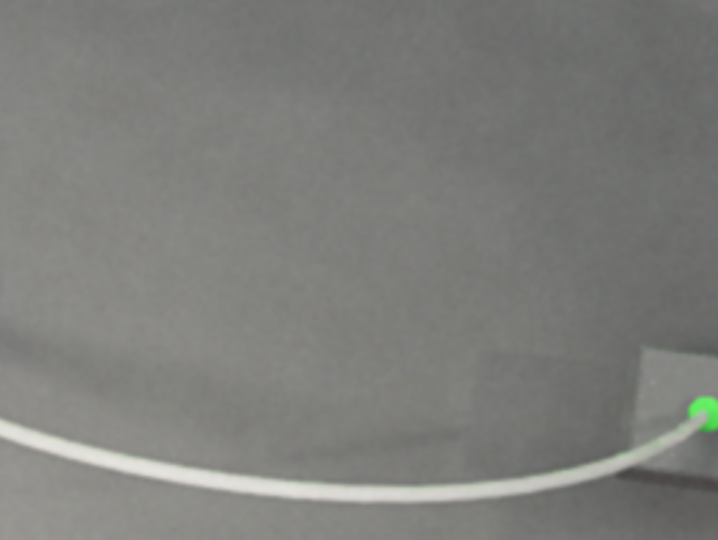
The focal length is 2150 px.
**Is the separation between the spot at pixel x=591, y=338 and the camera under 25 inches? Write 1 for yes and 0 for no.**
0

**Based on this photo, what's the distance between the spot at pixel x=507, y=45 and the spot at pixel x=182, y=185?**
Roughly 8.1 inches.

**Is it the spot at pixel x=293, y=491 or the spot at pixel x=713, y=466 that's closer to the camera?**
The spot at pixel x=293, y=491.

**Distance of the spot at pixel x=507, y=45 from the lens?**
Roughly 49.6 inches.

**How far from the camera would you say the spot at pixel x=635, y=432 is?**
Roughly 45.2 inches.

